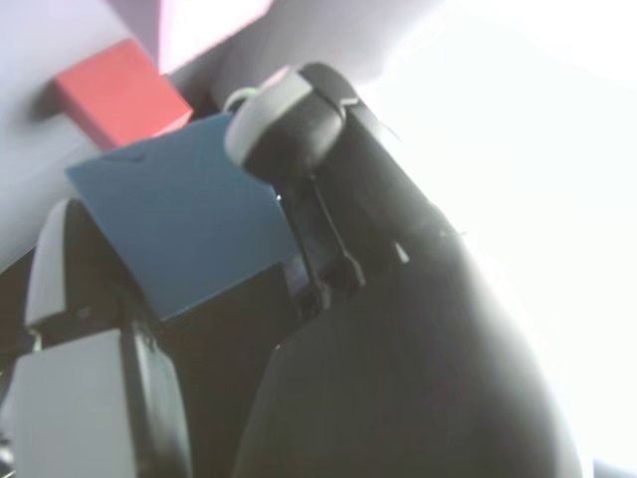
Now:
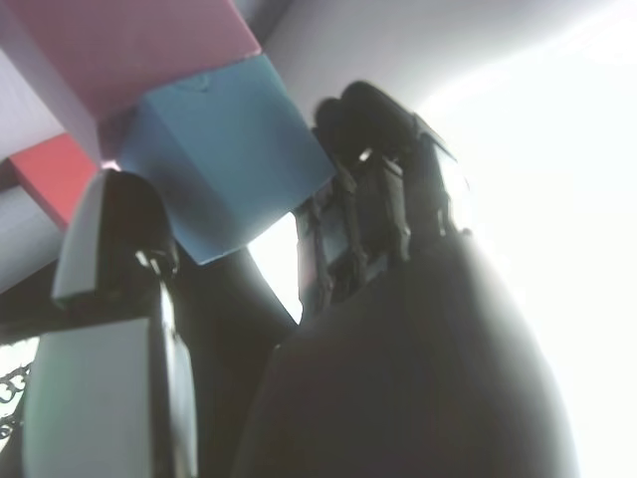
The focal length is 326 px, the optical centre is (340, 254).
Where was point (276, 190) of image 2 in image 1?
moved
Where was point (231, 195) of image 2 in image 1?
moved
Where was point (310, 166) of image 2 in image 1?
moved
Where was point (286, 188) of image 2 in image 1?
moved
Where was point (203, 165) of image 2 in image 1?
moved
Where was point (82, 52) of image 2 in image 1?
out of view
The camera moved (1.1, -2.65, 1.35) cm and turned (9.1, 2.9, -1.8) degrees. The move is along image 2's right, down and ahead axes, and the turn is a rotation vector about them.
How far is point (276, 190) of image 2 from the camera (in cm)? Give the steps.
Match in image 1: it moved, so can't triangulate
Depth ~ 10.5 cm
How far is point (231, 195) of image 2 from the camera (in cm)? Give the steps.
Match in image 1: it moved, so can't triangulate
Depth ~ 9.6 cm
